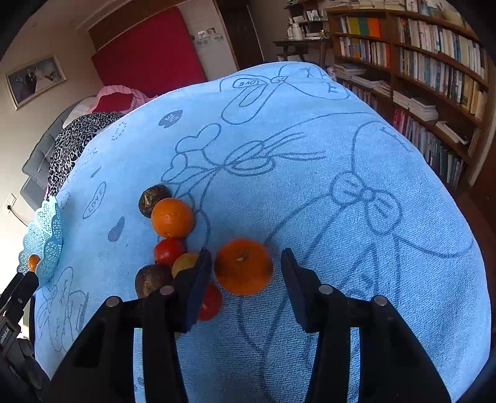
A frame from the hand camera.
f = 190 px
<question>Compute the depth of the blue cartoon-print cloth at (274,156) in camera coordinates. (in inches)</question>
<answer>about 8.1 in</answer>
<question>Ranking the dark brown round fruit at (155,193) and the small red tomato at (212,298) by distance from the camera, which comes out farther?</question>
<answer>the dark brown round fruit</answer>
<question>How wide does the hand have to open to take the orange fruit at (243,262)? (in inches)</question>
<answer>about 1.5 in</answer>
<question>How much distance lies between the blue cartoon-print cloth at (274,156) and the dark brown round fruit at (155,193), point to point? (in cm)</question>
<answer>about 13.7 cm</answer>
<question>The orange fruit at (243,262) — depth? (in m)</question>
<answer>about 0.111 m</answer>
